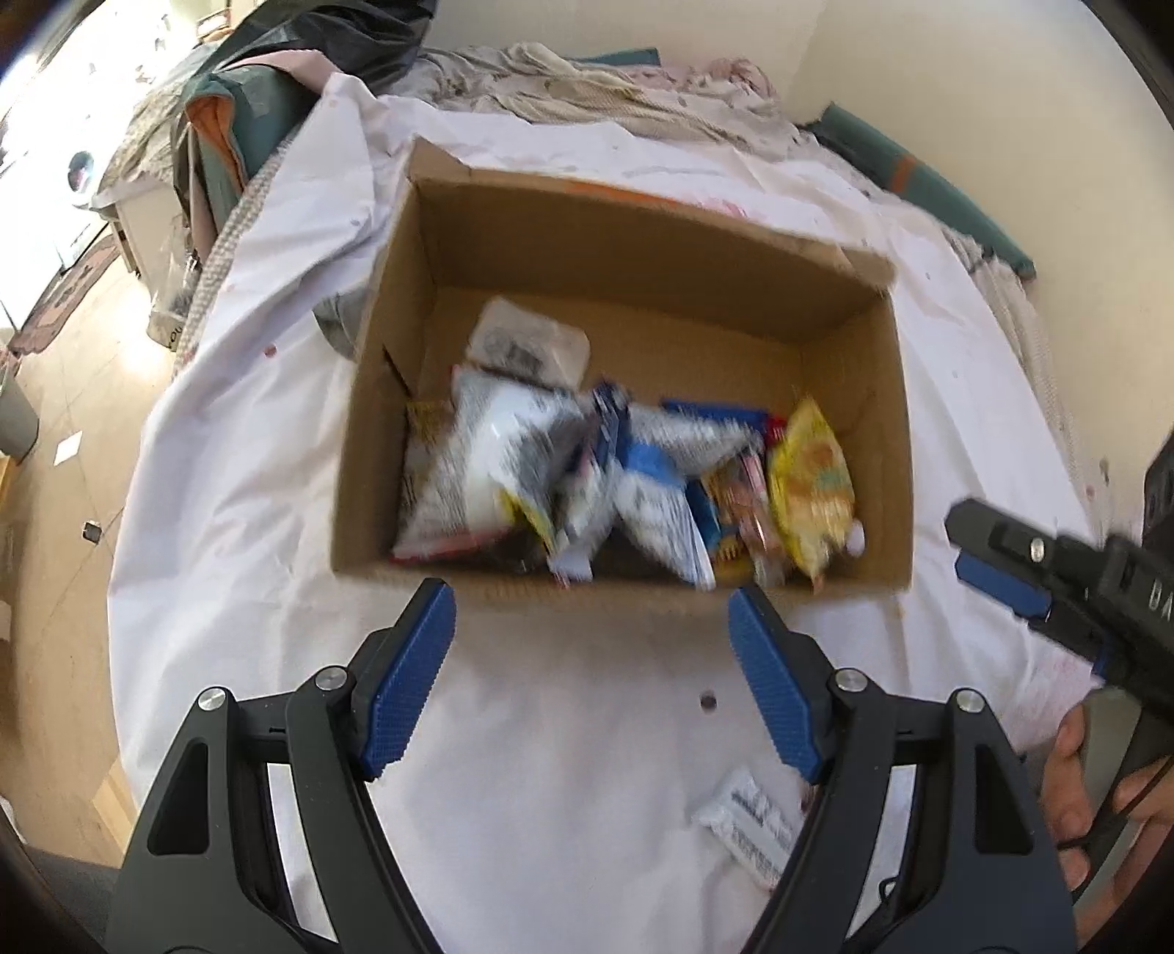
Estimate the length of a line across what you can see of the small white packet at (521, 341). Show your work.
Physical size ≈ 7.2 cm
Endpoints: (474, 327), (587, 361)
Size in the image = sqrt((587 - 474)^2 + (361 - 327)^2) = 118 px
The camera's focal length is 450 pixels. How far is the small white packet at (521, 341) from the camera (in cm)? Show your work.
Depth = focal length * physical size / size in the image = 450 * 7.2 / 118 = 27.5 cm
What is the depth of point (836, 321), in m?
0.267
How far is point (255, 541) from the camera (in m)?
0.212
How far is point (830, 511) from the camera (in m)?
0.229
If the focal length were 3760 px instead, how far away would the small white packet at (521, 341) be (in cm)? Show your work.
Depth = focal length * physical size / size in the image = 3760 * 7.2 / 118 = 229.4 cm
